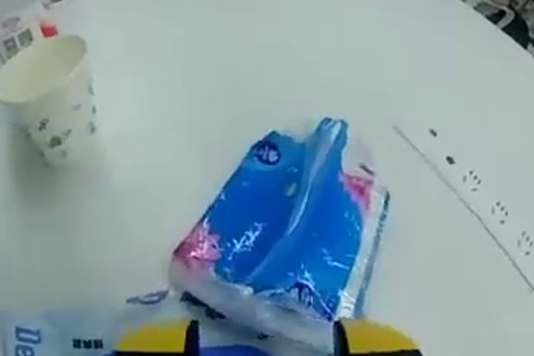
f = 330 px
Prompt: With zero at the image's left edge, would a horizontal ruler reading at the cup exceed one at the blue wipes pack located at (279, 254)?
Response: no

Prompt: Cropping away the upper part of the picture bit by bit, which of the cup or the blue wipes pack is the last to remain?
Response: the blue wipes pack

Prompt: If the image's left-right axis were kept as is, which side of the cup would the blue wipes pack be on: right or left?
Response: right

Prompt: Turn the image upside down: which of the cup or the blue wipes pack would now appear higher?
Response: the blue wipes pack

